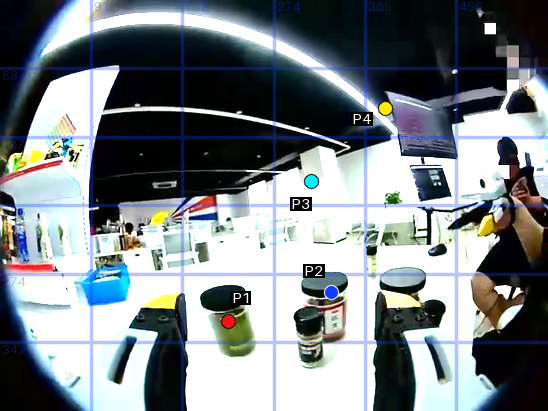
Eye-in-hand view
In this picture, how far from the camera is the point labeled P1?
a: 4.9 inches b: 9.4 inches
b
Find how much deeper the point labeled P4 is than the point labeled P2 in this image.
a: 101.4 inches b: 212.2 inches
a
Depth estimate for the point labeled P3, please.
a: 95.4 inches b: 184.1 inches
b
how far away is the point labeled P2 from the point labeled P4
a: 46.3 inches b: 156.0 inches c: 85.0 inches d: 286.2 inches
b
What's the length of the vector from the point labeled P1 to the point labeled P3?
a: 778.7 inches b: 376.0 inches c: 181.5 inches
c
